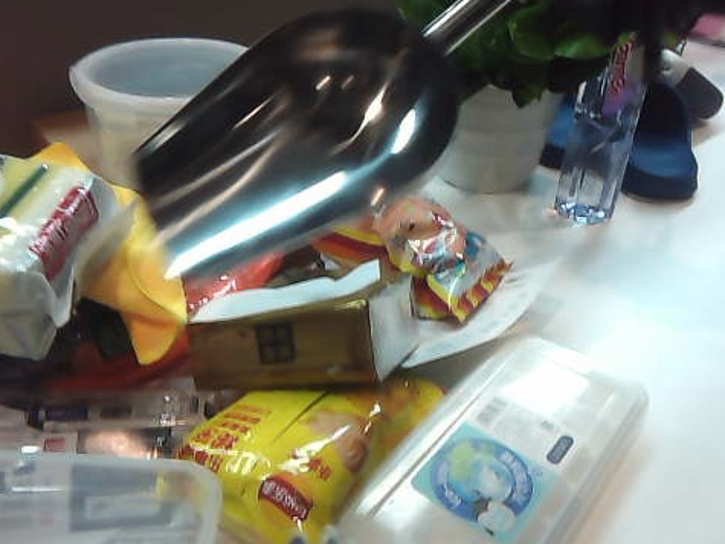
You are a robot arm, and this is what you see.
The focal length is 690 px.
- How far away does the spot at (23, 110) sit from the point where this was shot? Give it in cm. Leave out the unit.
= 69.2
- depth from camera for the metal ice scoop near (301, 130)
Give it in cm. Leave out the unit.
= 33.0
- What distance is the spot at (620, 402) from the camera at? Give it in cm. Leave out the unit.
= 47.7
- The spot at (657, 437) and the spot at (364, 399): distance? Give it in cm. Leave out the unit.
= 22.0
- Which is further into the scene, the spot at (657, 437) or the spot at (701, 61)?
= spot at (701, 61)
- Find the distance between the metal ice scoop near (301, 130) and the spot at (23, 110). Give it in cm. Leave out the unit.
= 47.9
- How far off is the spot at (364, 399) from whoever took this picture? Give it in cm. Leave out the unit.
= 44.1
